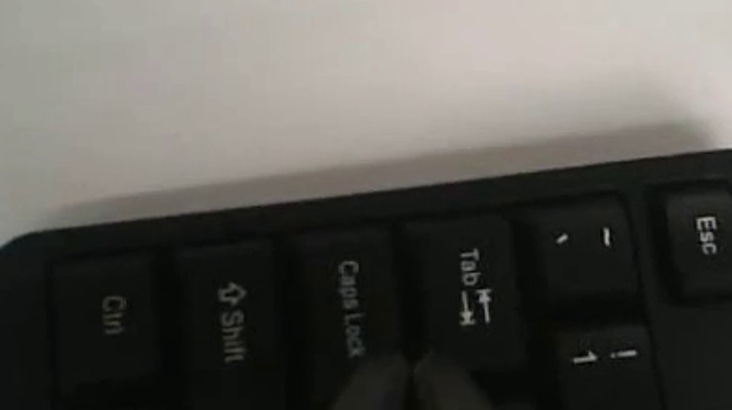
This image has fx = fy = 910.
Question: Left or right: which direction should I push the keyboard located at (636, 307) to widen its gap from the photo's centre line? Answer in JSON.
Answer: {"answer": "right"}

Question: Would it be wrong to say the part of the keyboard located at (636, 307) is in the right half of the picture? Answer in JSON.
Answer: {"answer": "no"}

